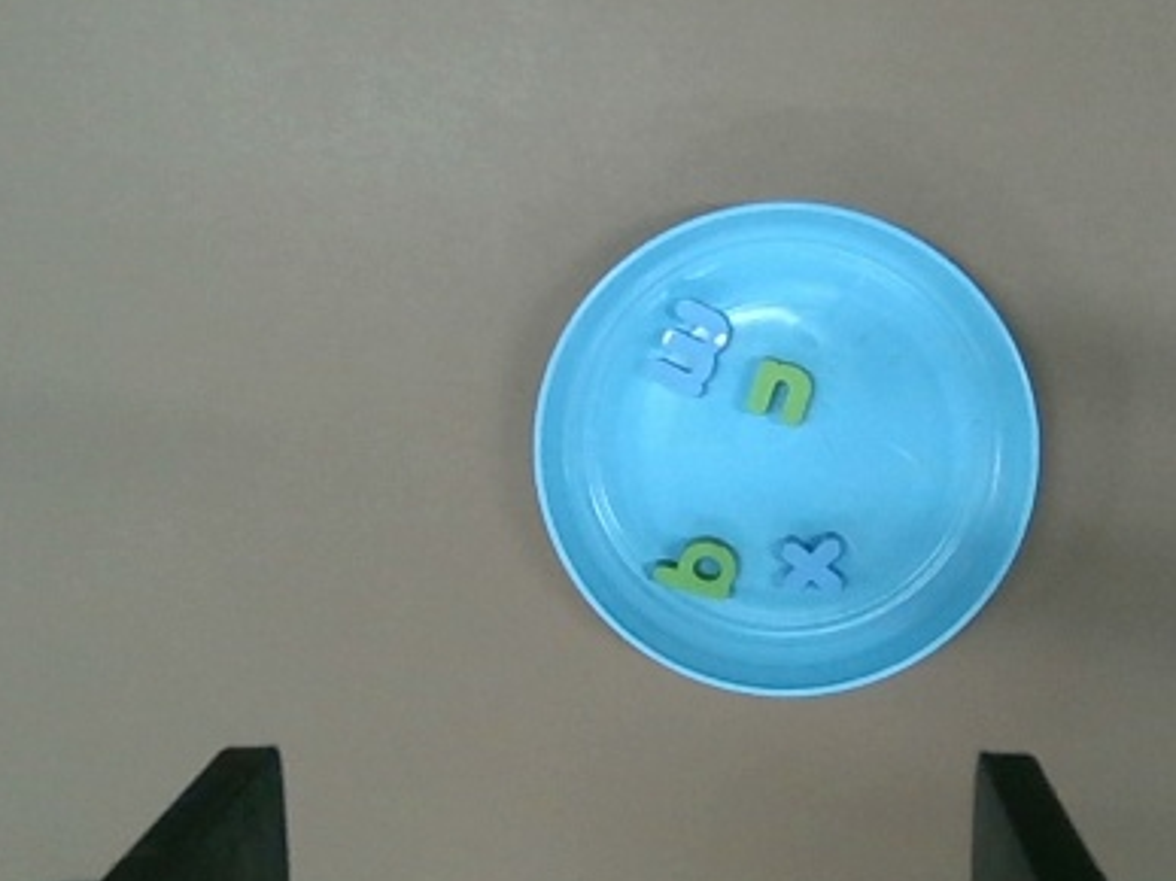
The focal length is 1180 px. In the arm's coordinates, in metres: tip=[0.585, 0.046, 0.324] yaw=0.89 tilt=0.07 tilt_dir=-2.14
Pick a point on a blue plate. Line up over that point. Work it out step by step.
Blue plate: at (943, 460)
Going straight down, the gripper lands at: (735, 448)
Error right in the image ~ 0.084 m
Error up in the image ~ -0.005 m
Image right, in the arm's axes = (cos(yaw), sin(yaw)) = (cos(0.89), sin(0.89)) = (0.629, 0.777)
Image up, in the arm's axes = (-sin(yaw), cos(yaw)) = (-0.777, 0.629)
Move = error right * image right + error up * image up = 0.084 * (0.629, 0.777) + (-0.005) * (-0.777, 0.629) = (0.057, 0.062) m
Goal = tip + move = (0.585, 0.046) + (0.057, 0.062) = (0.642, 0.108) m
Distance to move = sqrt(0.057**2 + 0.062**2) = 0.084 m
Lined up to begin with (within 0.02 m)? 0.084 >= 0.02, so no
